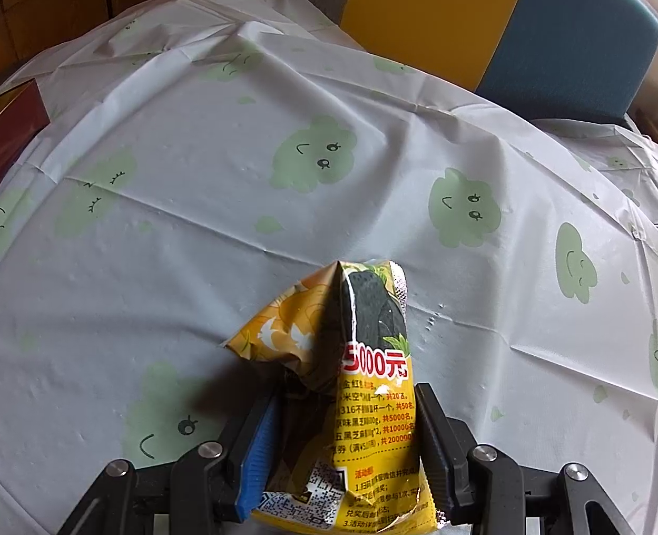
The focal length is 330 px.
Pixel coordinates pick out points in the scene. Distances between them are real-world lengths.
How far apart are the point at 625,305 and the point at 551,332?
0.10 m

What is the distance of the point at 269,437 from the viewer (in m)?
0.09

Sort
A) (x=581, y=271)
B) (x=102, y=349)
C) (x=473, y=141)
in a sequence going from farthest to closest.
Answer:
(x=473, y=141), (x=581, y=271), (x=102, y=349)

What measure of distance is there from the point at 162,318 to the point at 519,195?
0.23 meters

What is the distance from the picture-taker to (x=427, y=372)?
0.419 feet

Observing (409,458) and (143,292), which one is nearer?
(409,458)

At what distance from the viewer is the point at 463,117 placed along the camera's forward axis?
229 millimetres

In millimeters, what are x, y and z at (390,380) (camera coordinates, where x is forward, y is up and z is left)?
(91, -34, -18)

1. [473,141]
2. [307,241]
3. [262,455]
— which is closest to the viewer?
[262,455]

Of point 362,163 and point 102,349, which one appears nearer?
point 102,349

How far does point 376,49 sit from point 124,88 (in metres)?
0.68

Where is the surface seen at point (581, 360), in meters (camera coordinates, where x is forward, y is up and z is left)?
(0.140, -0.050, -0.147)

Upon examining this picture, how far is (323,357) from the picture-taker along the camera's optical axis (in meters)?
0.10

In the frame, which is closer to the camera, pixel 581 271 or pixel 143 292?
pixel 143 292

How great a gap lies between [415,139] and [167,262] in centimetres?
17.0

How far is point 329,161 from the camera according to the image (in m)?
0.18

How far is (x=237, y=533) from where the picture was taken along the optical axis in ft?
0.28

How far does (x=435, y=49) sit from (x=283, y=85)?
0.64m

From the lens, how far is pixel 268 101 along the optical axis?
206 mm

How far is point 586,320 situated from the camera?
15.5cm

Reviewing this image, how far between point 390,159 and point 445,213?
4.8 cm

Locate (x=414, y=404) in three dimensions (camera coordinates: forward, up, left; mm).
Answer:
(92, -42, -27)

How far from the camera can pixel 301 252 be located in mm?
148
